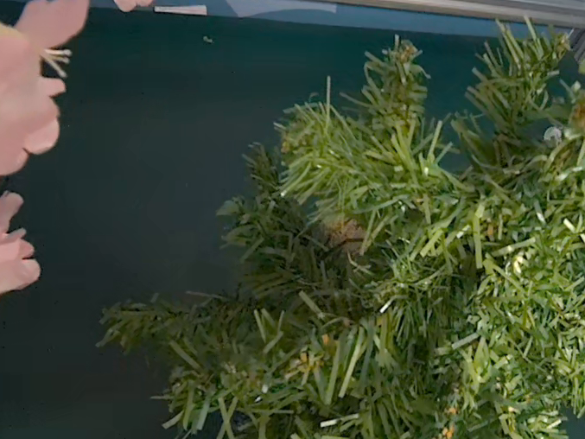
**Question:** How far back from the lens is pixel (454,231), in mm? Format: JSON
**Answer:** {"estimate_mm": 196}

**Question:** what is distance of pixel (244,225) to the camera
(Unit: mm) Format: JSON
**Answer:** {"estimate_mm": 327}

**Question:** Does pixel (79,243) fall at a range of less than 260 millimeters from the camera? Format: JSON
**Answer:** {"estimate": false}

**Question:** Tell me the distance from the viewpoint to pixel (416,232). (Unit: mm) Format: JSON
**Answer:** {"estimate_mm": 200}

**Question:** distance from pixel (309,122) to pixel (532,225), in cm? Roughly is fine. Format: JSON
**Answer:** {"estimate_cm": 8}

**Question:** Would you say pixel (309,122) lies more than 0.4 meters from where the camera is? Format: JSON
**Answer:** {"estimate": false}

